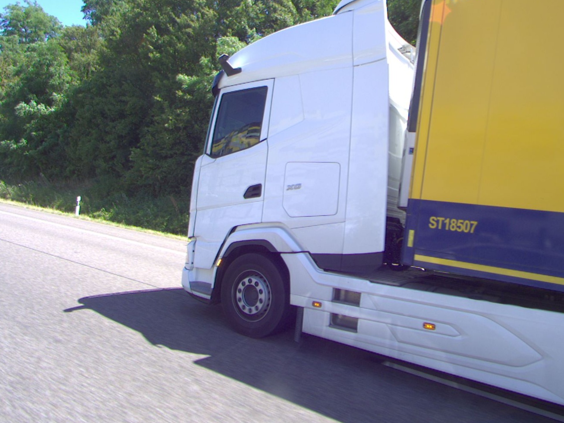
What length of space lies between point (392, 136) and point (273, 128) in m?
1.57

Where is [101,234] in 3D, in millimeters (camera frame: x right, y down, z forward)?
(-6374, 790, 15710)

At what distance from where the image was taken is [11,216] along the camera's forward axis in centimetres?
1874

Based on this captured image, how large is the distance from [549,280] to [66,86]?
3773 centimetres

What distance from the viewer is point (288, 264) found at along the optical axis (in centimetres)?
475

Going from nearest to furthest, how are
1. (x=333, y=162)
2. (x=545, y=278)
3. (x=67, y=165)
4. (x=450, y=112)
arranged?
(x=545, y=278)
(x=450, y=112)
(x=333, y=162)
(x=67, y=165)

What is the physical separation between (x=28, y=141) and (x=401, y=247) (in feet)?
119

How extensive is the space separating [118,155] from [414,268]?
27.4 metres

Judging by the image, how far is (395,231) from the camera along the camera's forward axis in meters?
4.14

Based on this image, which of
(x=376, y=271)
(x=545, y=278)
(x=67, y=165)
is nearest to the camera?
(x=545, y=278)

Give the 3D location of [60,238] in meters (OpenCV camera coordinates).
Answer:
(-6.36, 0.76, 12.86)

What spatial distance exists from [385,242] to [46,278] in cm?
572

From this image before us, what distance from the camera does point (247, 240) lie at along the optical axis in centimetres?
525

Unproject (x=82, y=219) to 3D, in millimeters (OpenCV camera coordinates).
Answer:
(-9590, 385, 21497)

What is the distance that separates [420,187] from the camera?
13.2 ft

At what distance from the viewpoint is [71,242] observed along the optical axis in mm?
12275

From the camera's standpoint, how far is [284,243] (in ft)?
16.1

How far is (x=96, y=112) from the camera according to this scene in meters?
29.8

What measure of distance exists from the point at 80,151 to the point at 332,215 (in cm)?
3040

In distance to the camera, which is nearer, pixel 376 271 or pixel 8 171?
pixel 376 271

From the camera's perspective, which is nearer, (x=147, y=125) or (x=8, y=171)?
(x=147, y=125)

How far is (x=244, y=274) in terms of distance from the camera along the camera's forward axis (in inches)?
204
